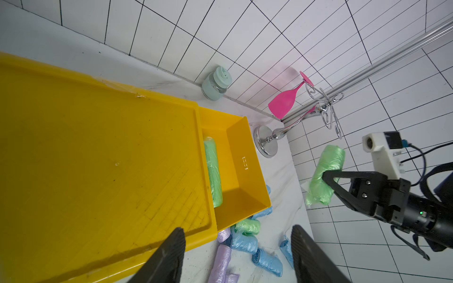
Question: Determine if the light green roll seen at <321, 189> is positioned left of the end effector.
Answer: no

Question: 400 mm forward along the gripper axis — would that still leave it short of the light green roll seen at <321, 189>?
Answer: no

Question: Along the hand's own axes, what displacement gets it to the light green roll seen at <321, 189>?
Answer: right: 157 mm; down: 111 mm; forward: 156 mm

